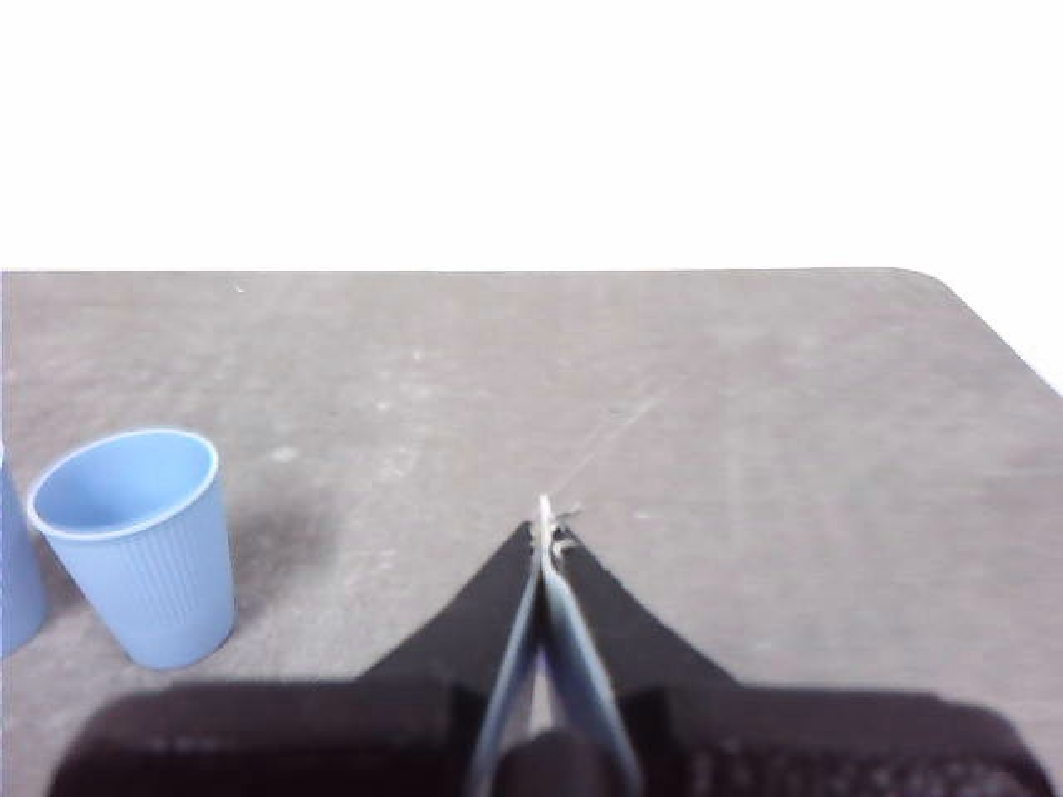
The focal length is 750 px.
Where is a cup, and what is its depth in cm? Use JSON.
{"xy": [127, 510], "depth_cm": 37.3}
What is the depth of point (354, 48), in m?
0.692
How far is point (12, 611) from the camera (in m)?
0.385
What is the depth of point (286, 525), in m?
0.480
